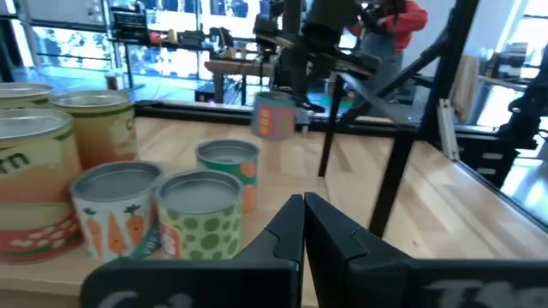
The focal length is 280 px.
Need to know the nearer one: pixel 130,16 or pixel 318,74.
1. pixel 130,16
2. pixel 318,74
-> 2
From where this photo was taken, how far away is pixel 310,139?
1. 35.2 cm
2. 63.6 cm
-> 2
Depth estimate for pixel 276,209, please.
1. 62.3 cm
2. 260.3 cm
3. 127.4 cm
4. 30.5 cm
-> 4
What's the distance to pixel 370,162 from the camera position?
1. 35.2 cm
2. 54.3 cm
-> 2
checking depth order, pixel 17,76 or pixel 467,289 nearer the camera?
1. pixel 467,289
2. pixel 17,76
-> 1
